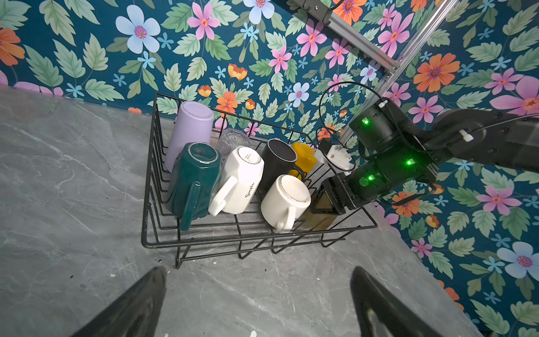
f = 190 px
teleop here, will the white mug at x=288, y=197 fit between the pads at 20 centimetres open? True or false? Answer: True.
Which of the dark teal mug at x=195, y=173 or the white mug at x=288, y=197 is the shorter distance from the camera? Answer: The dark teal mug is closer.
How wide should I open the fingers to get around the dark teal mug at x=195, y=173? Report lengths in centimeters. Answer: Somewhere near 7.1 centimetres.
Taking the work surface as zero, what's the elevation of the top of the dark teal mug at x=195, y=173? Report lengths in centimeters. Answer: It reaches 13.8 centimetres.
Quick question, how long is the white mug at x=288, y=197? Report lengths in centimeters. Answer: 10.9 centimetres or so.
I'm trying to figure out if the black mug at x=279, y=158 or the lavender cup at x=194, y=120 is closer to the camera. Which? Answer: The lavender cup is nearer the lens.
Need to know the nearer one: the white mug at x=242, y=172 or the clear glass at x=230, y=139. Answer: It looks like the white mug is nearer.
